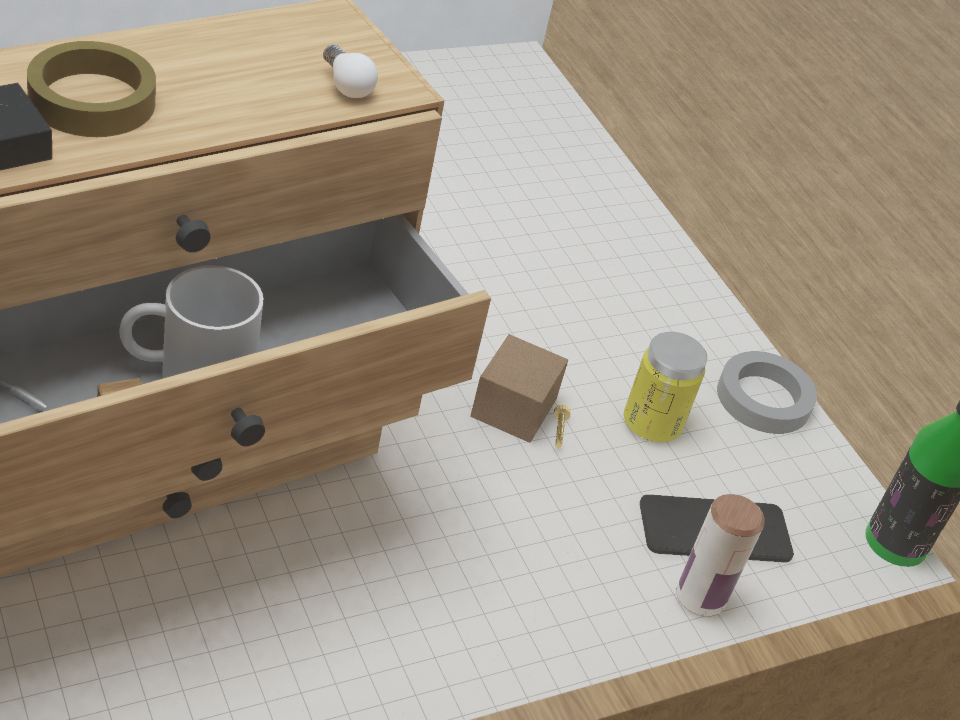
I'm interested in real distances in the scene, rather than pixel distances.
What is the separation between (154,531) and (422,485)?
280 mm

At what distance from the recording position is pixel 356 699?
1.34m

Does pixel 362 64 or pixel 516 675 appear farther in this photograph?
pixel 516 675

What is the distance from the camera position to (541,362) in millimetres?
1623

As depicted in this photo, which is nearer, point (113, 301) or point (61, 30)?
point (113, 301)

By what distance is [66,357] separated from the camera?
4.180 feet

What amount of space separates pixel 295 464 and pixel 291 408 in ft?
0.89

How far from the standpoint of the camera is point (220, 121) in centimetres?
119.6

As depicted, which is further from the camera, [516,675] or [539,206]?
[539,206]

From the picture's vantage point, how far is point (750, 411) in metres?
1.69

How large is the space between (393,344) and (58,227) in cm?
29.0

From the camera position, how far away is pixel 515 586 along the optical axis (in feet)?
4.83

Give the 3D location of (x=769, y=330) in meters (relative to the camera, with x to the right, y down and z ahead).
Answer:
(0.560, -0.057, 2.860)

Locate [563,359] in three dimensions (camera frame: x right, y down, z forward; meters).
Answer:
(0.092, -0.001, 1.633)

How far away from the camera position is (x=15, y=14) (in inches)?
73.25

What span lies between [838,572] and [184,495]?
686mm

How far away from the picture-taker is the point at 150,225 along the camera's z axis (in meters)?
1.17
